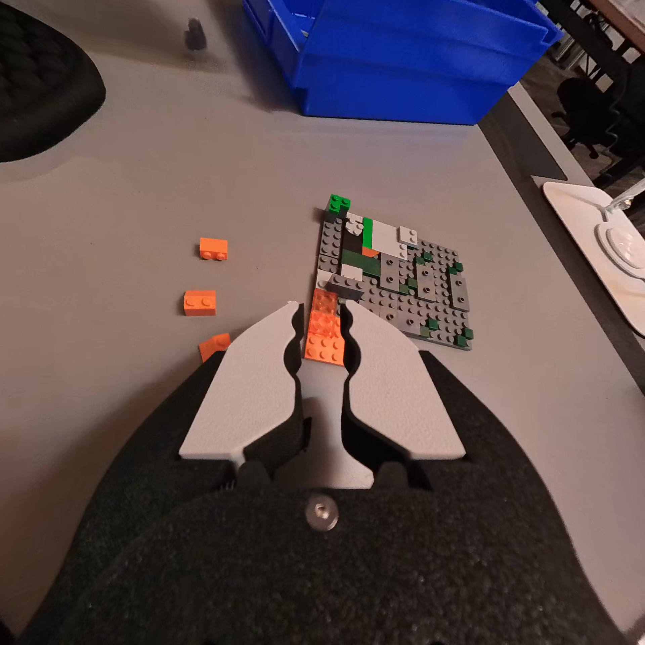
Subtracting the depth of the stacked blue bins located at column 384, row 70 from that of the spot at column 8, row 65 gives -8 centimeters.
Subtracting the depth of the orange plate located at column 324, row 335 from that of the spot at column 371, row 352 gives -8 centimeters.
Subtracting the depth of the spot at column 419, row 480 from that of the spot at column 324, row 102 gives 20 centimeters.
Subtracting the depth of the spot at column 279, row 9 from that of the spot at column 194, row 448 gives -16 centimeters.
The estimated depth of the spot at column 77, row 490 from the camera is 11 centimeters.
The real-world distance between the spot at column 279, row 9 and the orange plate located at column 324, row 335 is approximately 28 centimeters.
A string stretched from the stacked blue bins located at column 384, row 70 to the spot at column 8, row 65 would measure 27 centimeters.
